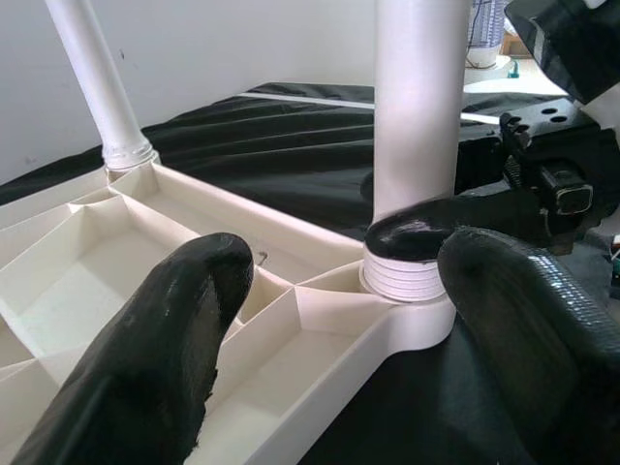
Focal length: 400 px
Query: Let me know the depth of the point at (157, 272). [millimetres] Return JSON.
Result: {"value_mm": 74}
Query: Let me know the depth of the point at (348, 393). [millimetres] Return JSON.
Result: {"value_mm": 203}
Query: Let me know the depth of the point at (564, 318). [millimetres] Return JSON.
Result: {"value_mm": 61}
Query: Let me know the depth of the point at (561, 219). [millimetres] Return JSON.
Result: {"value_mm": 156}
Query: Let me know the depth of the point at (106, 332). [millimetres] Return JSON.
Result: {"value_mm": 62}
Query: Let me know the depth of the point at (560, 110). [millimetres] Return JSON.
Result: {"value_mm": 169}
